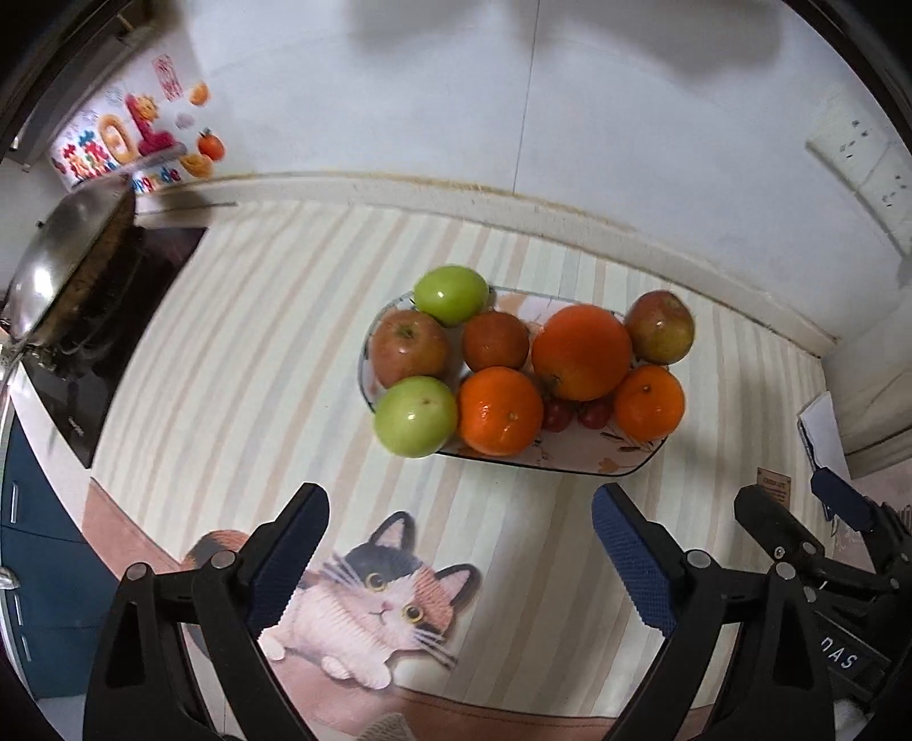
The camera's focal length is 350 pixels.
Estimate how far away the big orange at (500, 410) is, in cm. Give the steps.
Actual size ≈ 6.2 cm
Edges: (500, 366), (500, 455)
Size in the image = 455 − 366 = 89 px
Distance from the camera = focal length × actual size ÷ size in the image = 350 × 6.2 ÷ 89 = 24.4 cm
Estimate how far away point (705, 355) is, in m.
0.325
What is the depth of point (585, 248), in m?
0.370
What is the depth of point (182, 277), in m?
0.366
